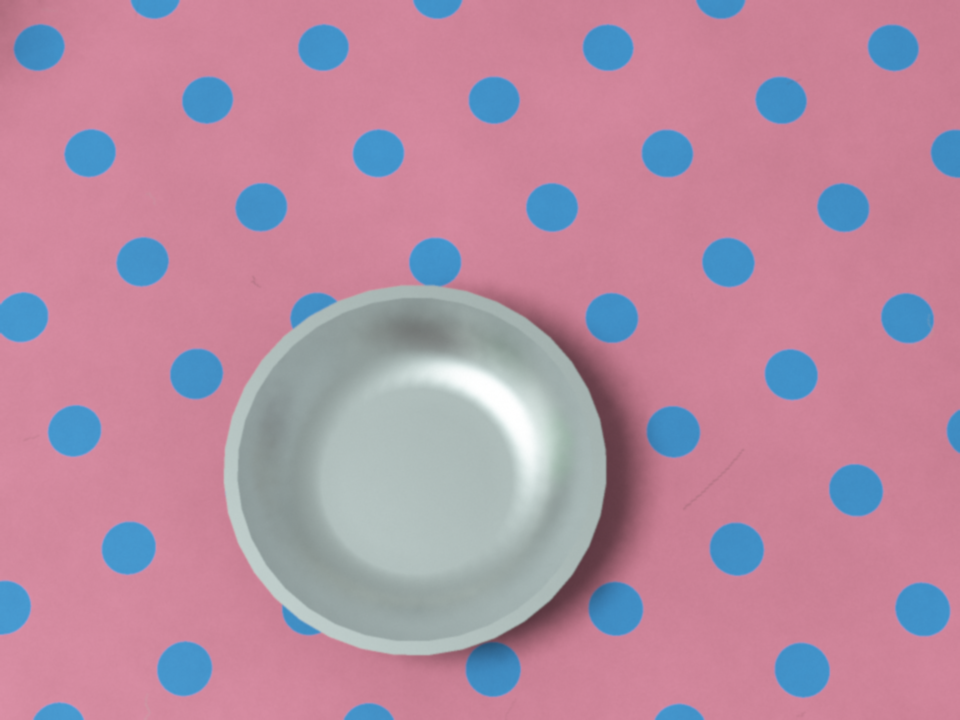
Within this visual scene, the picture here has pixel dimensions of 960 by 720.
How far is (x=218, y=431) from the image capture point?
0.548 metres

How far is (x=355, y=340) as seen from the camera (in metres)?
0.543

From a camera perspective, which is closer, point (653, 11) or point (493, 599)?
point (493, 599)

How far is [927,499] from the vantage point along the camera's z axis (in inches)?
21.34

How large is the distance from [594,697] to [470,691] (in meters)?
0.027

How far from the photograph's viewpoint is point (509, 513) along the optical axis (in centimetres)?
53.7

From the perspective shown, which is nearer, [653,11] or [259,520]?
[259,520]

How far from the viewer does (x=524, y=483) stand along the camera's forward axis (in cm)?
53.9

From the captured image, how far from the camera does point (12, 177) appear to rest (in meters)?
0.567

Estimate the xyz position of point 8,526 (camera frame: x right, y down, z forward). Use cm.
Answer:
(-10.6, 3.7, 54.1)

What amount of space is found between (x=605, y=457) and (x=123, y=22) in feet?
0.528

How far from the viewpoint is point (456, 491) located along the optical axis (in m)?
0.539

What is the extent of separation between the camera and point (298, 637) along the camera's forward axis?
0.533 m

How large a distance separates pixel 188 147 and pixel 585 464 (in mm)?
124

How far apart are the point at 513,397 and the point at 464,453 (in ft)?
0.055

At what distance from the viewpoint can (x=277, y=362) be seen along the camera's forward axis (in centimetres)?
53.5

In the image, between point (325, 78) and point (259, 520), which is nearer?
point (259, 520)

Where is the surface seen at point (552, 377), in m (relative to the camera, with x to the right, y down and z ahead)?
(0.016, 0.004, 0.537)

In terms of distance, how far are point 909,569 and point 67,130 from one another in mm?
221

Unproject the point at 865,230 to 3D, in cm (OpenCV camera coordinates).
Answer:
(9.0, -3.0, 56.1)
